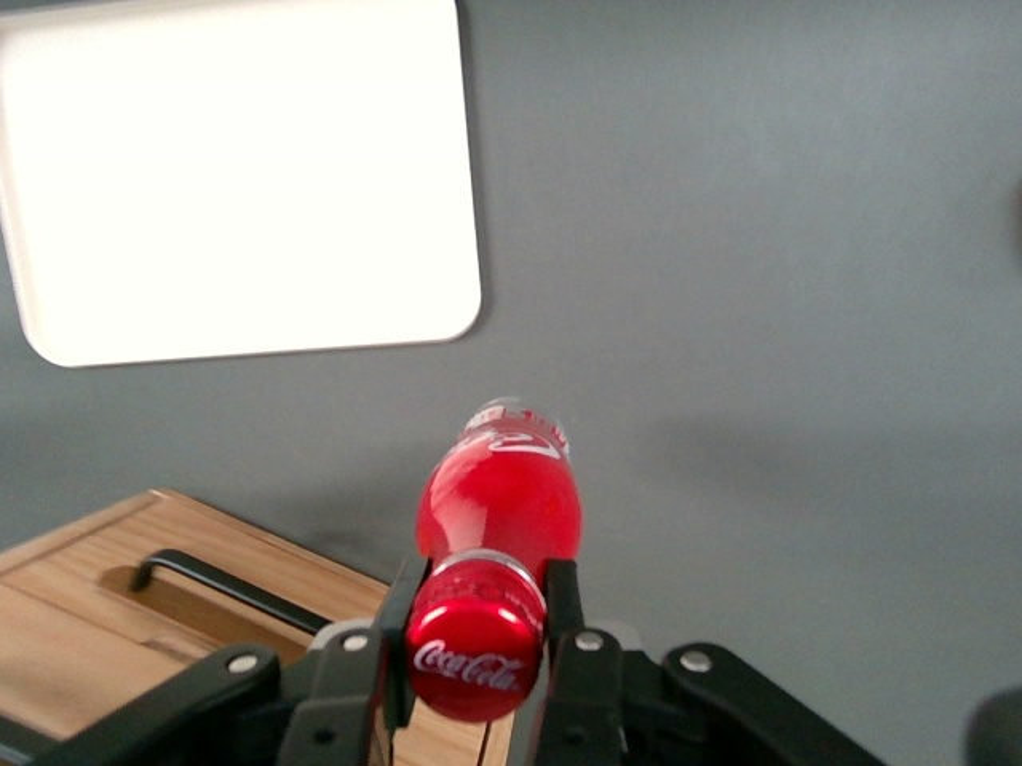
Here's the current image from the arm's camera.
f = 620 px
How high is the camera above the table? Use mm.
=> 480 millimeters
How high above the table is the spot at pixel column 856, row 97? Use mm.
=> 0 millimeters
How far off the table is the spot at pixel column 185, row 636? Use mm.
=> 141 millimeters
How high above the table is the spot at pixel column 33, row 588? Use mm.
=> 147 millimeters
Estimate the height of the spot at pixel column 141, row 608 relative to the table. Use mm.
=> 134 millimeters
